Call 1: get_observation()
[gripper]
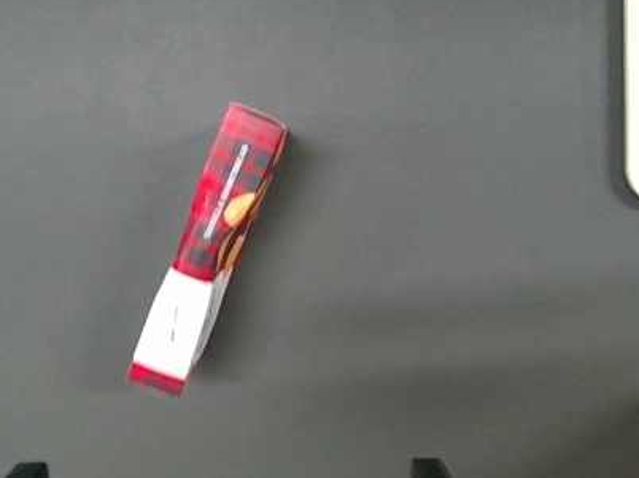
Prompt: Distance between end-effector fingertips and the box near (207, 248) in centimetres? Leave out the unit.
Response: 26.1

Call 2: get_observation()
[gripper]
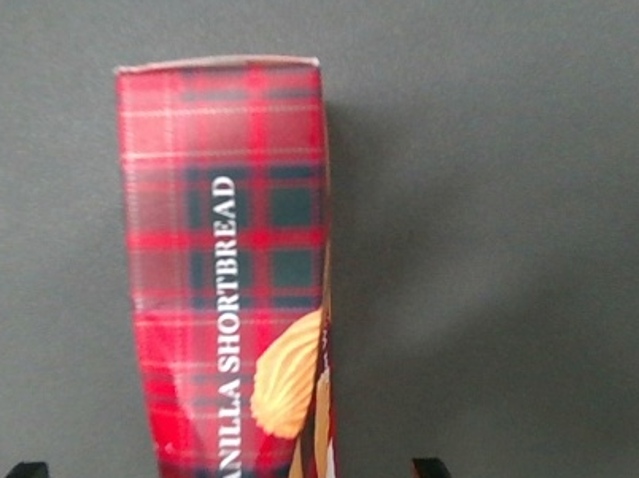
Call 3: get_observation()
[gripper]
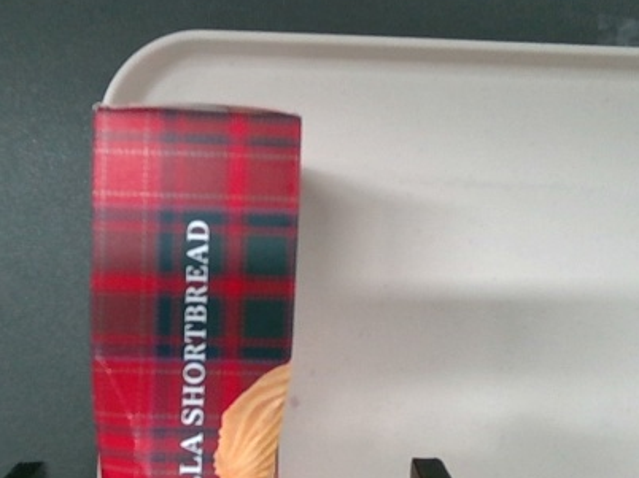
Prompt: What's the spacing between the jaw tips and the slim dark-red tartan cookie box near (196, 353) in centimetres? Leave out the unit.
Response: 5.8

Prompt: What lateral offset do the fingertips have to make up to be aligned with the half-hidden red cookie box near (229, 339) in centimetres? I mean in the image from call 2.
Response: right by 0.4

